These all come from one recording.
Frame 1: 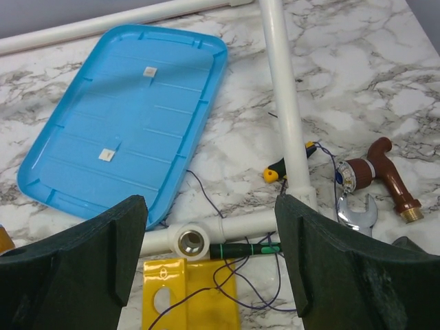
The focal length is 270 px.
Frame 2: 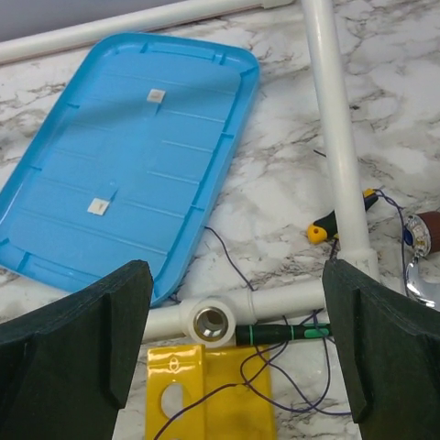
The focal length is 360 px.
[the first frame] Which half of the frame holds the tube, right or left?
right
